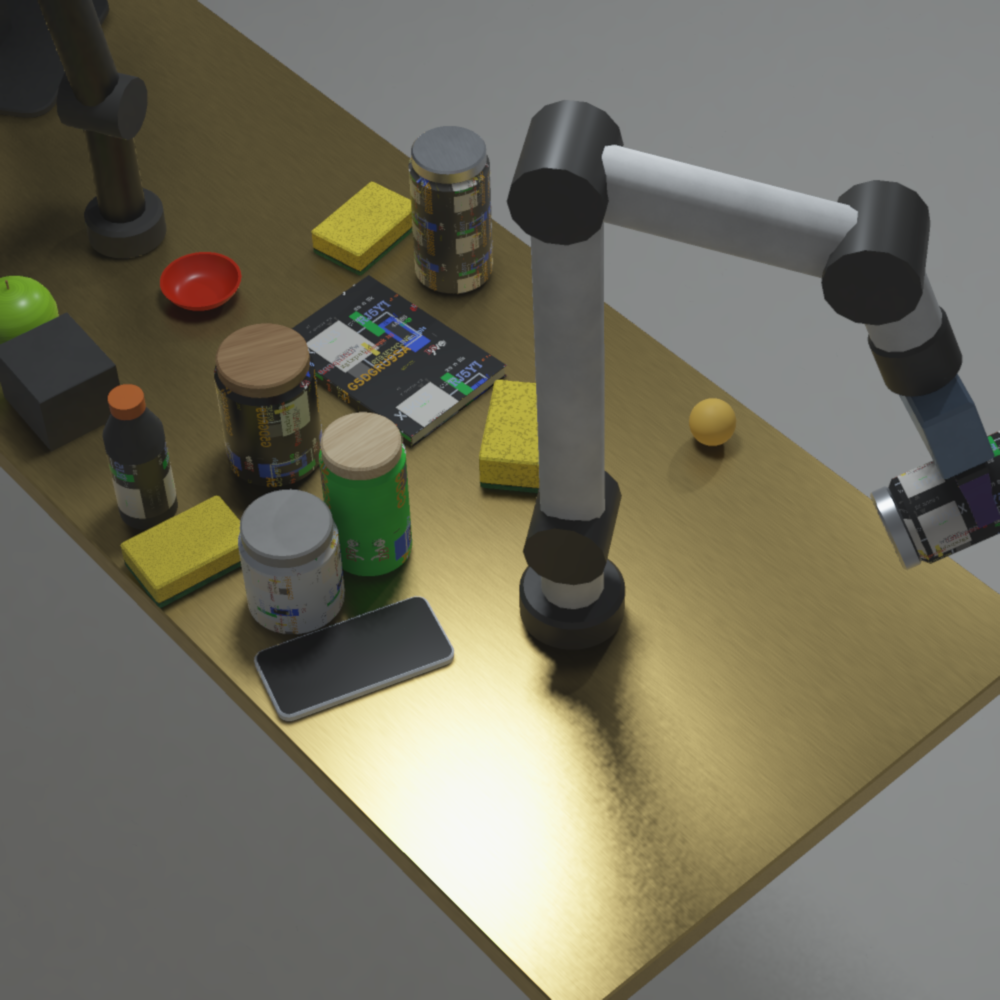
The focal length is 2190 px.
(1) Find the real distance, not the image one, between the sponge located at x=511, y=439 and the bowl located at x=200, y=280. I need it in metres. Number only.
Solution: 0.40
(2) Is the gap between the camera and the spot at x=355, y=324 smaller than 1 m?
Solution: No.
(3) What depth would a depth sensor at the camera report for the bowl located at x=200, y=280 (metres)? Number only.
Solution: 2.15
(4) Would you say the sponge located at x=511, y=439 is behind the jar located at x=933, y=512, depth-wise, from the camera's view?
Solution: Yes.
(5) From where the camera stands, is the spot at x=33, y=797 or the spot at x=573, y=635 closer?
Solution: spot at x=573, y=635
